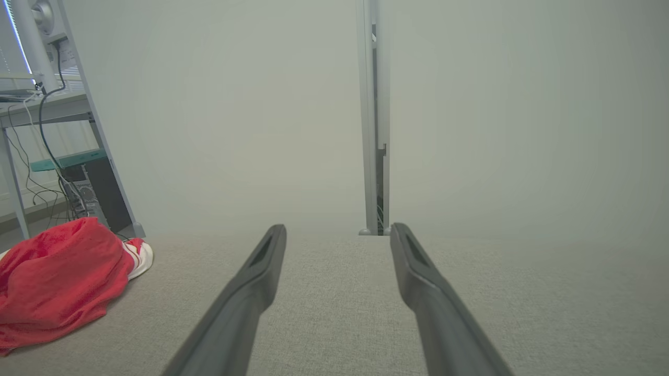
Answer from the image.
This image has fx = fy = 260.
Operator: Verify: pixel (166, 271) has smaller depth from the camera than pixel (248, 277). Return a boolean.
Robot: False
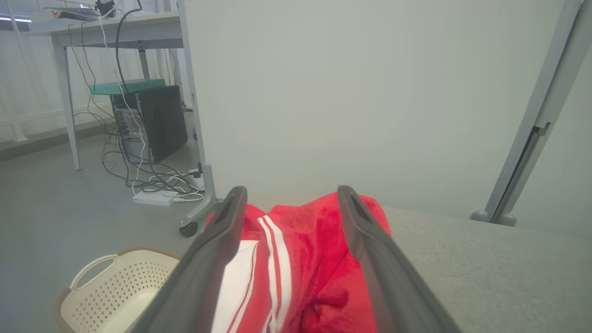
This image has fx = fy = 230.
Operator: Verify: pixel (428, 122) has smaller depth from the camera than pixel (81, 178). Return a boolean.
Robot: True
